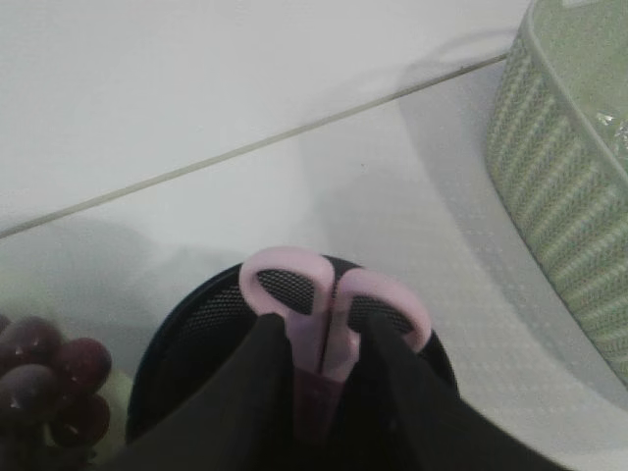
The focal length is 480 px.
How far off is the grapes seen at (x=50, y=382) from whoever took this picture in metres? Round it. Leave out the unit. 0.14
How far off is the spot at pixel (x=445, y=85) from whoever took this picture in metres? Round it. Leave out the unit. 0.31
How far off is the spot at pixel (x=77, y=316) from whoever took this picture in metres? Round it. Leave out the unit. 0.23
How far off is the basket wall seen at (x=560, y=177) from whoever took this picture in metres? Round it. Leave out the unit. 0.20
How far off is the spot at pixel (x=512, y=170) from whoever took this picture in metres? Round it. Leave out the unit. 0.24
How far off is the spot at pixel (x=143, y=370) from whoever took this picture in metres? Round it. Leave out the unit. 0.12
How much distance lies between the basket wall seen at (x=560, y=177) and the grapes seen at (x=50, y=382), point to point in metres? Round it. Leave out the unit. 0.20
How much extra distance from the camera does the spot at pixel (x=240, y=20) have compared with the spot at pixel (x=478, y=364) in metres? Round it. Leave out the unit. 0.10
